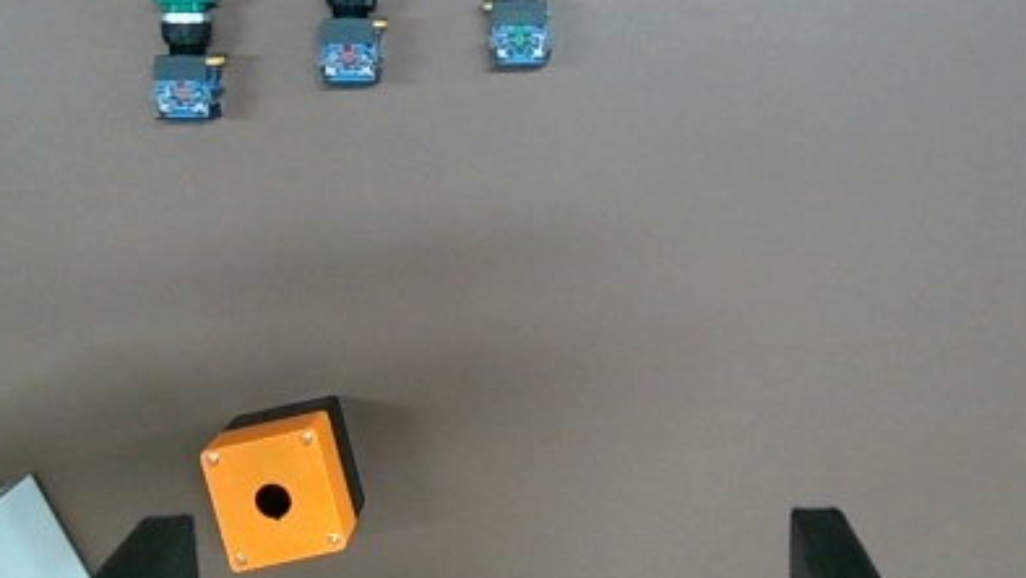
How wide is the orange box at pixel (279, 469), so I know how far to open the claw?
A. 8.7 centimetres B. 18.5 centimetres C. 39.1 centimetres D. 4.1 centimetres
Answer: A. 8.7 centimetres
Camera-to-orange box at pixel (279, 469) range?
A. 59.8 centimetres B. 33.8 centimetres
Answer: A. 59.8 centimetres
